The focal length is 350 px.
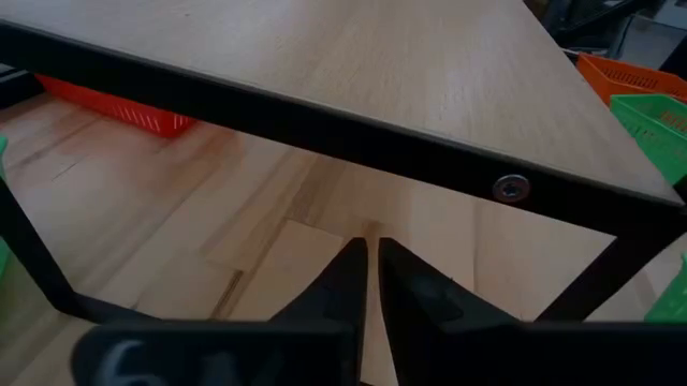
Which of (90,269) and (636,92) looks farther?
(636,92)

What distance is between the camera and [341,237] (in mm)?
240

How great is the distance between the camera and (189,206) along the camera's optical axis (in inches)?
9.08

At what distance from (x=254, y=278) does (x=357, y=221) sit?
0.084 metres

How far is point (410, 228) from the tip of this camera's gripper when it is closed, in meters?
0.153

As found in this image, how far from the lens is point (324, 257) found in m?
0.225

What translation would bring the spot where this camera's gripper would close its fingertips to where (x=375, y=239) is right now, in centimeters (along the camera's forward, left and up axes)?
(13.5, -1.0, -1.1)

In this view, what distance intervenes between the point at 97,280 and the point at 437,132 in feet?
0.641

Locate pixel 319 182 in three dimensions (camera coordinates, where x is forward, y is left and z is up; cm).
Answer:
(27.3, 2.1, 1.1)

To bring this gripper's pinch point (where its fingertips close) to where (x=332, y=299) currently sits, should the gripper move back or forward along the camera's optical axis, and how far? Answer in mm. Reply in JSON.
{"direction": "back", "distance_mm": 43}

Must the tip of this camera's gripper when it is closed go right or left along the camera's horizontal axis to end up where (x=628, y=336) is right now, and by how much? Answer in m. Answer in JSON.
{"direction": "right", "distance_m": 0.018}

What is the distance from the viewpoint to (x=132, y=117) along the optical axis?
28.3 cm

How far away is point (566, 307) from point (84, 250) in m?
0.236

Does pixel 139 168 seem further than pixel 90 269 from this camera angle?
Yes

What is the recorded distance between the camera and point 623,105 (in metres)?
0.390

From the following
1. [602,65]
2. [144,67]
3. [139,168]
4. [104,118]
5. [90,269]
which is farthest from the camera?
[602,65]

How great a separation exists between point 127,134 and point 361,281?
27.0cm

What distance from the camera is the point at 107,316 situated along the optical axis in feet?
0.566

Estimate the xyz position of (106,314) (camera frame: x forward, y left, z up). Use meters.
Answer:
(0.173, 0.120, -0.060)

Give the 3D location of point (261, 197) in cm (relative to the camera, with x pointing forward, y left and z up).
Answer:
(24.8, 6.0, -0.1)

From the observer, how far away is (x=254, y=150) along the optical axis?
0.289 m

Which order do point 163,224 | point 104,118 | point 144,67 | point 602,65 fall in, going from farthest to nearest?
point 602,65 → point 104,118 → point 163,224 → point 144,67

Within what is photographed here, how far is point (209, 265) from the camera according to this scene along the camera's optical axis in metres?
0.204

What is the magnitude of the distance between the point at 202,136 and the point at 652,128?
455 mm

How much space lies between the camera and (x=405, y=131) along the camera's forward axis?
86 mm

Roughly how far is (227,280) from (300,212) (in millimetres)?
70

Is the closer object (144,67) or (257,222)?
(144,67)
